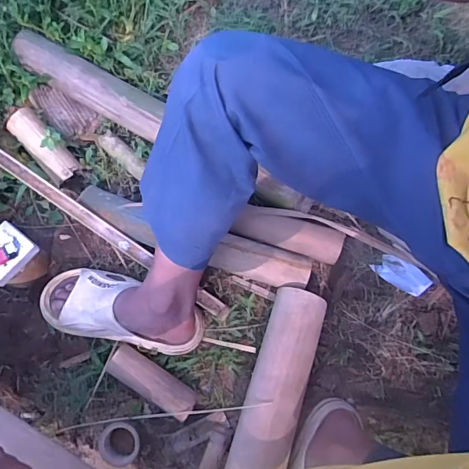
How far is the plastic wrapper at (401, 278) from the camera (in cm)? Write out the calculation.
Edges: (381, 258), (430, 287)
Actual size: about 10.5 cm
Size in the image = sqrt((430 - 381)^2 + (287 - 258)^2) = 57 px
Focal length: about 430 px
Distance = focal length * actual size / size in the image = 430 * 10.5 / 57 = 79.2 cm
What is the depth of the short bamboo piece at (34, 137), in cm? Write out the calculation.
Edges: (14, 113), (70, 177)
Actual size: about 15.2 cm
Size in the image = sqrt((70 - 14)^2 + (177 - 113)^2) = 85 px
Distance = focal length * actual size / size in the image = 430 * 15.2 / 85 = 76.9 cm
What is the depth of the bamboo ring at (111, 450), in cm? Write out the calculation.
Edges: (118, 421), (118, 467)
Actual size: about 7.3 cm
Size in the image = 467 - 421 = 46 px
Distance = focal length * actual size / size in the image = 430 * 7.3 / 46 = 68.2 cm
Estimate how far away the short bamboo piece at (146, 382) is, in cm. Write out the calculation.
Edges: (113, 355), (192, 409)
Actual size: about 15.8 cm
Size in the image = sqrt((192 - 113)^2 + (409 - 355)^2) = 96 px
Distance = focal length * actual size / size in the image = 430 * 15.8 / 96 = 70.8 cm
